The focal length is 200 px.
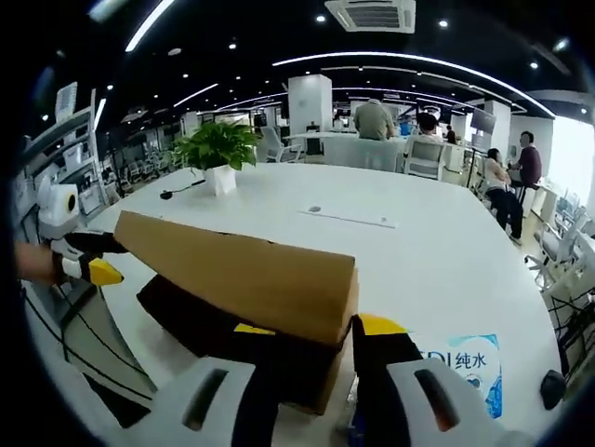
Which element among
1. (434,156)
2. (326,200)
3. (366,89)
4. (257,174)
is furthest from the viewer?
(366,89)

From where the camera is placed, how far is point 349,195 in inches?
27.88

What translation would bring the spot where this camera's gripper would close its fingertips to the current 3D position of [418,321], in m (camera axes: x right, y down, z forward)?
(0.160, 0.096, 0.130)

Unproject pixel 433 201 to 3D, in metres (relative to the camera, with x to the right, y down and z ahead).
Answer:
(0.474, -0.102, 0.660)

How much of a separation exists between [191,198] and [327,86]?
18.026 ft

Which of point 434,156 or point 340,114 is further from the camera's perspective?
point 340,114

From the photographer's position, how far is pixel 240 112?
5.61 m

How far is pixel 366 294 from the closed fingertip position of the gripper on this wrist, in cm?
21.9

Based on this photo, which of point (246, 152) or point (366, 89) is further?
point (366, 89)

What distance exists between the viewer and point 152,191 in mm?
1024

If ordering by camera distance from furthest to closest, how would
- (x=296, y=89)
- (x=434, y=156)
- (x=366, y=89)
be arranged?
(x=366, y=89), (x=296, y=89), (x=434, y=156)

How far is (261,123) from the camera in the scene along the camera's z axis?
5.62 m

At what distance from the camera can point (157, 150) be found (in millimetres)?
4558

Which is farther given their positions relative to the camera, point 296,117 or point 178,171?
point 296,117

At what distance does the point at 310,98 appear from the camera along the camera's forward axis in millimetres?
4500

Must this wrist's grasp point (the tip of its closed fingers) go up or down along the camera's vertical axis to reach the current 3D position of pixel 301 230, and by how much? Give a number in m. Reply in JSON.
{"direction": "up", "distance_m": 0.048}

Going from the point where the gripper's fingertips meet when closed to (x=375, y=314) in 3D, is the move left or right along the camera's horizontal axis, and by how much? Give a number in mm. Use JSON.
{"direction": "right", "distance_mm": 89}

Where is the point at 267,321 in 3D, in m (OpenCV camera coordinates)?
(-0.020, 0.041, 0.078)

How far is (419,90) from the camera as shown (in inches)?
173.70

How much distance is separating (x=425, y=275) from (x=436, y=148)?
212.0 cm

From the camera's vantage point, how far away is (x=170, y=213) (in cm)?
64.8

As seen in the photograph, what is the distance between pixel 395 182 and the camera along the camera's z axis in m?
0.84

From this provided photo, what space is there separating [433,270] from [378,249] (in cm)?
13.7

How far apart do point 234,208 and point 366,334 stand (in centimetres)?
65.1

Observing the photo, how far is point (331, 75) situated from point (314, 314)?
6466 mm

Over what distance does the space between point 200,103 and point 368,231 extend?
24.475 feet

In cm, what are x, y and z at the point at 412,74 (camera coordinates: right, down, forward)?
(273.6, -419.2, 362.8)
